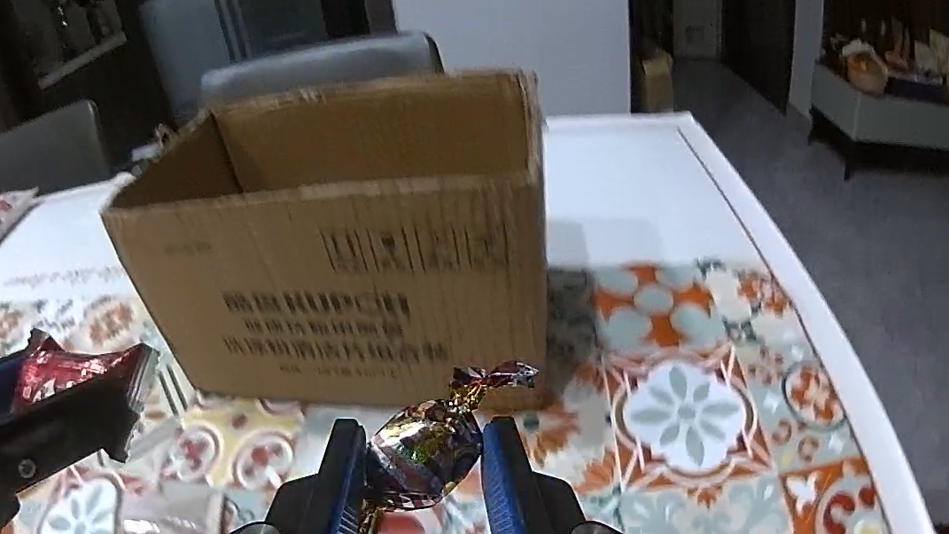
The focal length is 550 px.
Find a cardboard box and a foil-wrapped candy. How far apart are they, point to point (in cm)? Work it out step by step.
Cardboard box: pixel (343, 246), depth ≈ 24.2 cm
Foil-wrapped candy: pixel (426, 445), depth ≈ 11.2 cm
Gap across the image ≈ 6.3 cm
Depth gap = 24.2 - 11.2 = 13.0 cm
Distance = sqrt(gap across the image^2 + depth gap^2) = sqrt(6.3^2 + 13.0^2) = 14.4 cm
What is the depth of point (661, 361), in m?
0.317
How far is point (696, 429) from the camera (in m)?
0.273
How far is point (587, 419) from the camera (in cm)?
29.5
